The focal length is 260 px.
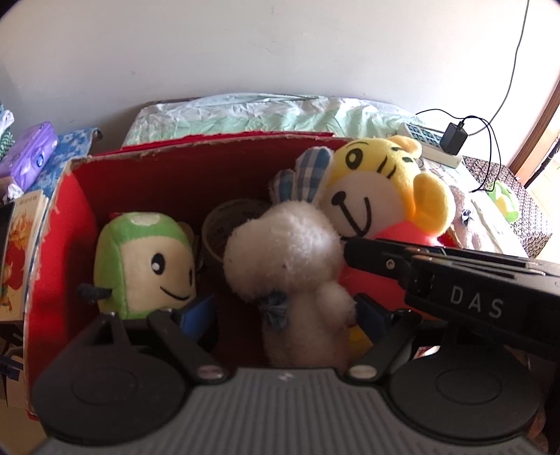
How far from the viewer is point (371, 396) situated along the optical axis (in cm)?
5.0

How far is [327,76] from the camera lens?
0.561m

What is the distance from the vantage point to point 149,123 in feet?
1.367

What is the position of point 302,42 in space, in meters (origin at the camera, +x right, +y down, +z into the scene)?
(0.033, -0.434, 0.477)

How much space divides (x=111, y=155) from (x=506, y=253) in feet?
2.037

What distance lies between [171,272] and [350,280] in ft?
0.363

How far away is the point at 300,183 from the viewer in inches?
7.56

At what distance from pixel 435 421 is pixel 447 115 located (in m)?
0.969

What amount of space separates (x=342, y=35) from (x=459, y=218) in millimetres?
486

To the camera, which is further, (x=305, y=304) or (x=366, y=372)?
(x=305, y=304)

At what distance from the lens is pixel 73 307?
0.437 ft

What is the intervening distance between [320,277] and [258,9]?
557 millimetres

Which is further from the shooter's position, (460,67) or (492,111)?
(492,111)

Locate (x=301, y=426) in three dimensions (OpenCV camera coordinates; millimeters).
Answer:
(3, 39, 42)

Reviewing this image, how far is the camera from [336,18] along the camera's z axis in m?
0.436

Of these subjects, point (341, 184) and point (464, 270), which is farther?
point (341, 184)

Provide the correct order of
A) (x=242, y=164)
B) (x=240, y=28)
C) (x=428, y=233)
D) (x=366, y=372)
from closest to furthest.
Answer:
(x=366, y=372) → (x=428, y=233) → (x=242, y=164) → (x=240, y=28)

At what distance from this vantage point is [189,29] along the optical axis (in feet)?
1.273

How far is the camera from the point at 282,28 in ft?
1.440

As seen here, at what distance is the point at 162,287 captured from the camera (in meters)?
0.139

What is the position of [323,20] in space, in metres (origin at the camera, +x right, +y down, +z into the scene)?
(0.080, -0.478, 0.438)

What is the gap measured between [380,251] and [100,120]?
67.5cm

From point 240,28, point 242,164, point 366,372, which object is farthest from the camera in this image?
point 240,28
